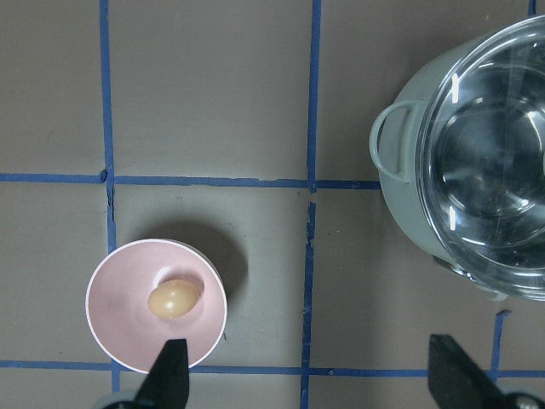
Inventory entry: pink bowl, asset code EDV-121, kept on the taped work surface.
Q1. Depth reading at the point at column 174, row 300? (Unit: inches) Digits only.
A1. 17.5

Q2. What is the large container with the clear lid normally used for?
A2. It is normally used for cooking food.

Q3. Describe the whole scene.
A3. A grayish surface is marked into a grid with blue tape. A pink bowl holding a small pale yellow-tan object sits at the lower left, and a large pale pot with handles and a clear lid is at the right. Dark gripper fingers show at the bottom edge.

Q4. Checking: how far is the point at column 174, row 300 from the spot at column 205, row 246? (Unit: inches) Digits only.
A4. 2.8

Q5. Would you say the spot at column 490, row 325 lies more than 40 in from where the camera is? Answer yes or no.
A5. No.

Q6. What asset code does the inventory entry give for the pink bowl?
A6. The asset code for the pink bowl is EDV-121.

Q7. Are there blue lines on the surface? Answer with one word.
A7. Yes

